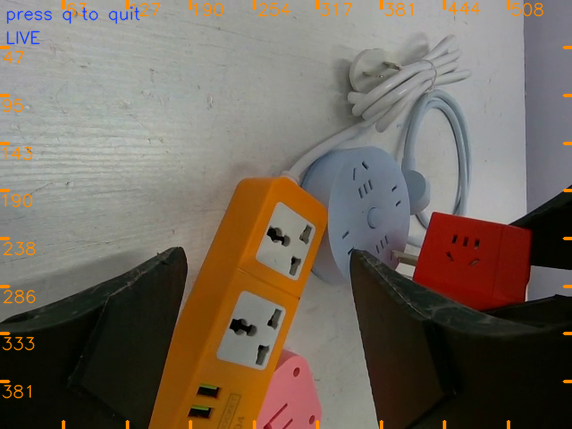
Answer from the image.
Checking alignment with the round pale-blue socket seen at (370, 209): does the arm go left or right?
right

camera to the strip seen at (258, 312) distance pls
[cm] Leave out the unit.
17.9

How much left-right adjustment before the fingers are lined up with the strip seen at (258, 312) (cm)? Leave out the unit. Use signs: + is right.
-0.5

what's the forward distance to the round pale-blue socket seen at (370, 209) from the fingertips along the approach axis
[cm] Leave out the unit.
7.7

